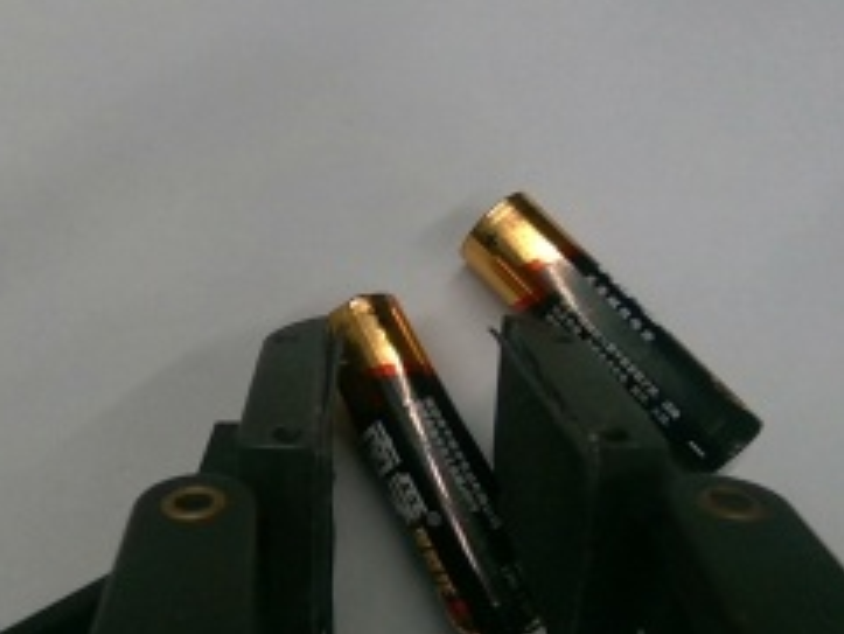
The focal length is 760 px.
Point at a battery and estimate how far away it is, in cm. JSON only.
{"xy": [534, 264], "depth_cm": 11.7}
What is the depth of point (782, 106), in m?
0.14
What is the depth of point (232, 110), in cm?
13.7
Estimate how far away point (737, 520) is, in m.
0.07
